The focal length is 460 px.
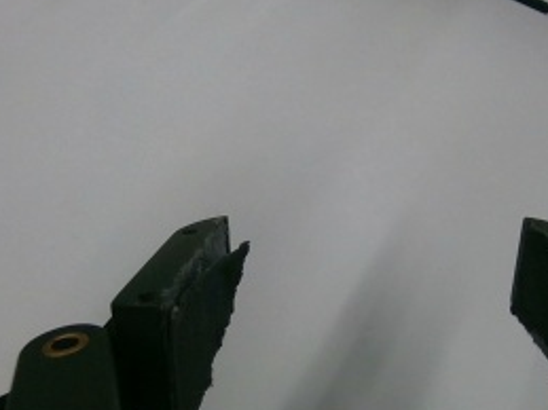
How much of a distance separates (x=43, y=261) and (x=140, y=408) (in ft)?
0.444

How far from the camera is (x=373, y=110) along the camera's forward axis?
8.91 inches

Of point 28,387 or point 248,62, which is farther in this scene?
point 248,62

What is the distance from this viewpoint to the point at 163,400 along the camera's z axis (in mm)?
71

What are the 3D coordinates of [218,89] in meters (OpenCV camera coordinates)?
(-0.026, -0.058, 0.237)

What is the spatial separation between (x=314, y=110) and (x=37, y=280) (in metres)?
0.139

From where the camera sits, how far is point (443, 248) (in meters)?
0.184

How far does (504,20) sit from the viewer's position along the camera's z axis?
0.866 ft

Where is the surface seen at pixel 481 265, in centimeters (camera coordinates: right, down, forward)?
(8.5, 2.5, 17.9)

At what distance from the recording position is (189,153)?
216 mm

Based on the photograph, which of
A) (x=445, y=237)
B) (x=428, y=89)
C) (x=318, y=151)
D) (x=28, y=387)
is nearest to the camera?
(x=28, y=387)

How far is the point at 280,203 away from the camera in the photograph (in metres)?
0.199

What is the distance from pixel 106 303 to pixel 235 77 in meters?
0.128

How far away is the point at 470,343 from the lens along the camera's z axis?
16.2 centimetres

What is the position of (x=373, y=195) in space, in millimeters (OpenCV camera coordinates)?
(44, -4, 199)

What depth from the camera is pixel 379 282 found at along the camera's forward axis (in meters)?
0.177

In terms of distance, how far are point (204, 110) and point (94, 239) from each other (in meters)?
0.079

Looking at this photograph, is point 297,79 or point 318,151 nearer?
point 318,151

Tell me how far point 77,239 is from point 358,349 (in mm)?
119

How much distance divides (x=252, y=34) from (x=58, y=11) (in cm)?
10.8

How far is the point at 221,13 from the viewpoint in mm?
270

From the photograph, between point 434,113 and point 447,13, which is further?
point 447,13

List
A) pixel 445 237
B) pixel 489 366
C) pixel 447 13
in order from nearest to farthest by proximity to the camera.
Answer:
pixel 489 366 → pixel 445 237 → pixel 447 13
